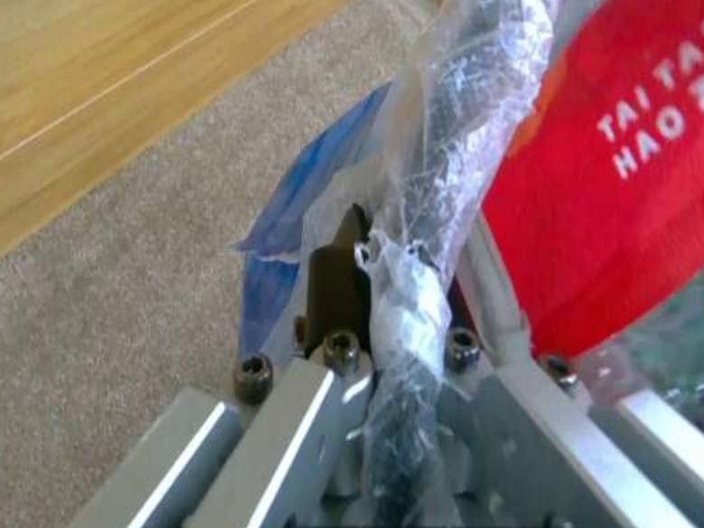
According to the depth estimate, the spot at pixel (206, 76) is 384 millimeters from the camera.
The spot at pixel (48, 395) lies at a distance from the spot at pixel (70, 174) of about 118 millimeters.
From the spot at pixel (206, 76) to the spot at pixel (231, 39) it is 34 millimeters.
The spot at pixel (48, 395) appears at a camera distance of 286 millimeters.
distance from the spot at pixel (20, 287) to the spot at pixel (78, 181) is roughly 69 millimeters
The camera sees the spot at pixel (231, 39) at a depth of 386 millimeters.
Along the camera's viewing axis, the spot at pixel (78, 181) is 319 millimeters out.
